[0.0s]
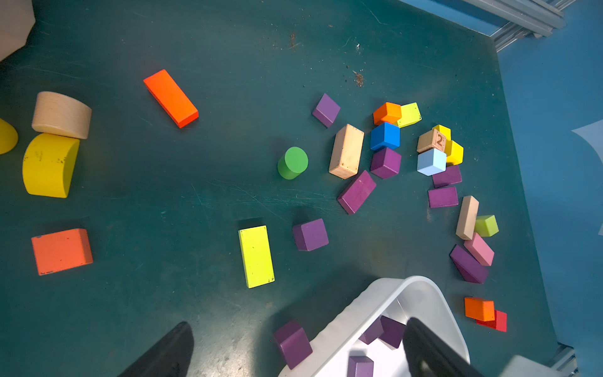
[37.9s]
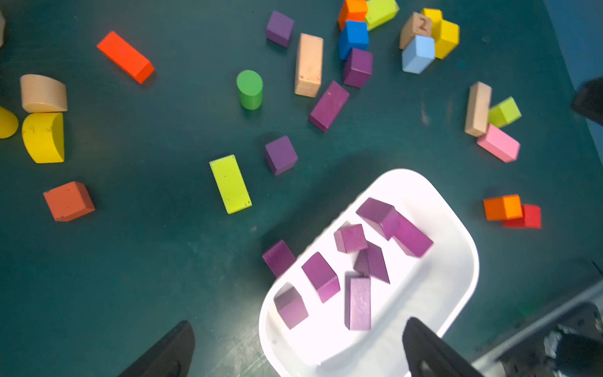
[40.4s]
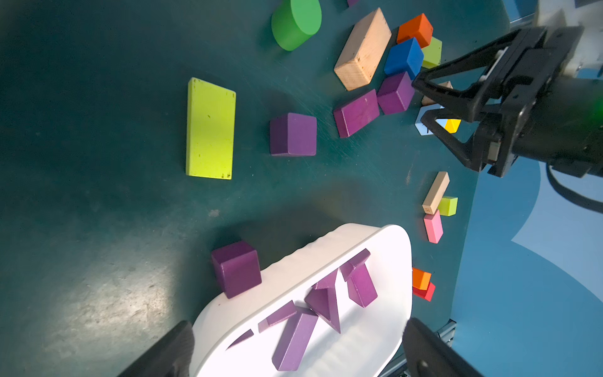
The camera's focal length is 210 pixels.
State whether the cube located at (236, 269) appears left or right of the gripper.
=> Left
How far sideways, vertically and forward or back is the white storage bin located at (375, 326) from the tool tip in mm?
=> 103 mm to the right / 173 mm down / 119 mm forward
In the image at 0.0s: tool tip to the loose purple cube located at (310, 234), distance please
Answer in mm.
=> 148 mm
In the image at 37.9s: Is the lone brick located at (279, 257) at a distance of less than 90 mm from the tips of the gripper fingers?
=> No
